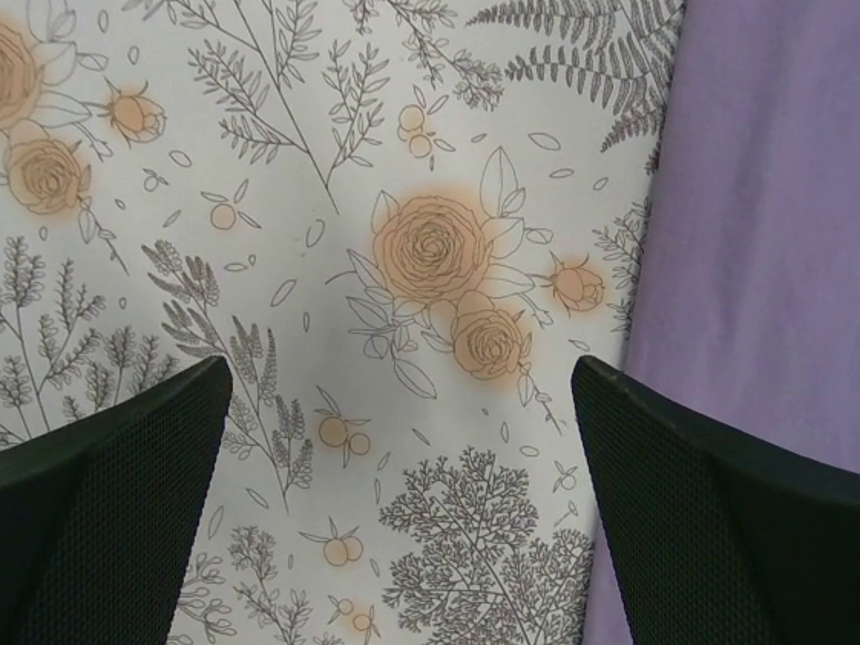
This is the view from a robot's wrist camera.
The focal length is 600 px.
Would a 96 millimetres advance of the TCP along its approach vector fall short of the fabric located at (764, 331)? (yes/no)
No.
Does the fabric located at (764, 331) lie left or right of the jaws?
Right.
